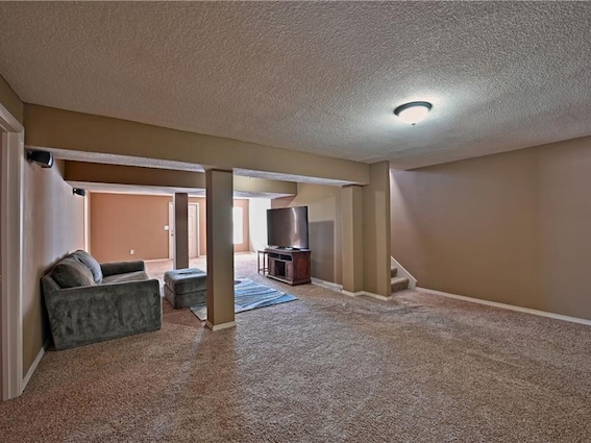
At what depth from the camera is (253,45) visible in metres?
1.58

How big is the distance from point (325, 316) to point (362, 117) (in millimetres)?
2541

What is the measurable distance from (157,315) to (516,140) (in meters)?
4.81

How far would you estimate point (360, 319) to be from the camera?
3652 mm

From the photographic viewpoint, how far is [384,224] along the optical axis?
4559 millimetres

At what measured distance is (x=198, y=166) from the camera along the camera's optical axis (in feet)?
10.6

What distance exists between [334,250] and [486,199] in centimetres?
265

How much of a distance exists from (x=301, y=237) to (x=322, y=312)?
2.02 meters

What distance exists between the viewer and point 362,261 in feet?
16.2

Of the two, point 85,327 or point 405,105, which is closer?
point 405,105

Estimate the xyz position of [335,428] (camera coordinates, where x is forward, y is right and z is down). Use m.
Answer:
(1.73, 0.24, 1.28)

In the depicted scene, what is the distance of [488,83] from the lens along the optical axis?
2021 millimetres

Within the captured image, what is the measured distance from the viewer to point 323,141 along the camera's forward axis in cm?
348

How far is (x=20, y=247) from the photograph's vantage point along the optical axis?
2.14 metres

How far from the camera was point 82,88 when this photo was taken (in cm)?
210

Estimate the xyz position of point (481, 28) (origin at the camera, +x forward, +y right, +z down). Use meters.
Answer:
(1.44, 0.96, -0.99)

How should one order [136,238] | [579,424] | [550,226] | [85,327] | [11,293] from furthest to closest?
1. [136,238]
2. [550,226]
3. [85,327]
4. [11,293]
5. [579,424]

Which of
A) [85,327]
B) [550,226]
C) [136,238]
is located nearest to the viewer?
[85,327]

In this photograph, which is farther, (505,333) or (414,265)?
(414,265)

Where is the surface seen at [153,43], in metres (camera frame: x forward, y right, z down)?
(1.56, -0.78, -0.98)

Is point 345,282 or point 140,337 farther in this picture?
point 345,282

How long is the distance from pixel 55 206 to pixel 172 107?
223cm

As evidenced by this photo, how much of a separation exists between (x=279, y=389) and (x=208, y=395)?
0.52 m
